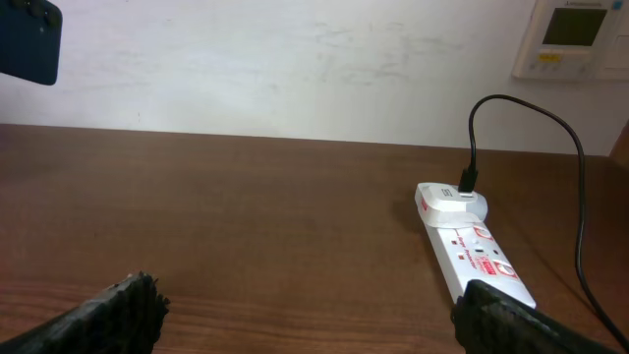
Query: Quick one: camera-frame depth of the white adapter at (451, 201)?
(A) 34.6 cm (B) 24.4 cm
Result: A
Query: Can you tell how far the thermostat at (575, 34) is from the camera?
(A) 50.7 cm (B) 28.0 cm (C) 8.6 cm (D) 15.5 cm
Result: A
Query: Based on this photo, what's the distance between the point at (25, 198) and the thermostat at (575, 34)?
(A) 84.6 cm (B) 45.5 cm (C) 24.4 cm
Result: A
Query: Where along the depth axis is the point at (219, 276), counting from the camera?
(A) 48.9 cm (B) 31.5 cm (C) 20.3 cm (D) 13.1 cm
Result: B
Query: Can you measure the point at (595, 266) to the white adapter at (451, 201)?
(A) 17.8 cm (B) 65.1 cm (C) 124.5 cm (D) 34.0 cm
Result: A
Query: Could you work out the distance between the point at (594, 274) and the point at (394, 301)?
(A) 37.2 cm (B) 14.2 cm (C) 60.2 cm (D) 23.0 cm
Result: D
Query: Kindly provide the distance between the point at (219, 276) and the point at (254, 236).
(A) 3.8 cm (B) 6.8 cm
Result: B
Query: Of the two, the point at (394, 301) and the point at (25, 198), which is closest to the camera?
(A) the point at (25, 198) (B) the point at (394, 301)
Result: B
